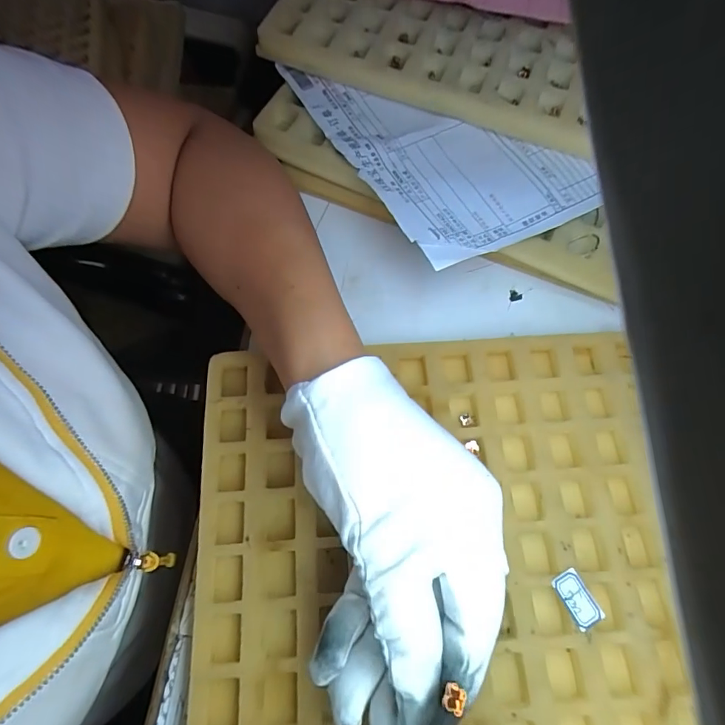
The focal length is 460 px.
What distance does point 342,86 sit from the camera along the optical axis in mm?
300

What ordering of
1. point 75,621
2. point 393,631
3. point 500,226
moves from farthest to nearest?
point 500,226
point 75,621
point 393,631

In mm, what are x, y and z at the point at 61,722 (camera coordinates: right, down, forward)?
(-128, 153, 196)

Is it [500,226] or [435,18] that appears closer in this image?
[500,226]

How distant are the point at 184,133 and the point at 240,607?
0.849ft

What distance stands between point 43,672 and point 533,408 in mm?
254

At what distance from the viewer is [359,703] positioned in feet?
0.547

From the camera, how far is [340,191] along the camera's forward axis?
304mm

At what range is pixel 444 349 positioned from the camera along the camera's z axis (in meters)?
0.268

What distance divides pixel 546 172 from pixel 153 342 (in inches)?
17.68

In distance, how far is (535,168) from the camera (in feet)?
0.922

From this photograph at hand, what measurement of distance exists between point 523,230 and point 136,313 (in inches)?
16.84

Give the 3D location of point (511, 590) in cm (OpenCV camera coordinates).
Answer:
(7.1, 10.9, 22.1)

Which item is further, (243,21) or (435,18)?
(243,21)

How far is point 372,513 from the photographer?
0.156 m

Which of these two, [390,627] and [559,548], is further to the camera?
[559,548]

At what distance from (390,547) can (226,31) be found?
2.288 ft

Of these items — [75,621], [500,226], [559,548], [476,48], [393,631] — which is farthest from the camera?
[476,48]

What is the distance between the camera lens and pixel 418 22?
0.995 feet

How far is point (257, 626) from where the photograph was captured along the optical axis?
214 mm

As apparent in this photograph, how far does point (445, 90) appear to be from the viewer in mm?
286

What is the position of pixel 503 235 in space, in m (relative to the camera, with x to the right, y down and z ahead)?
(0.081, -0.073, 0.264)
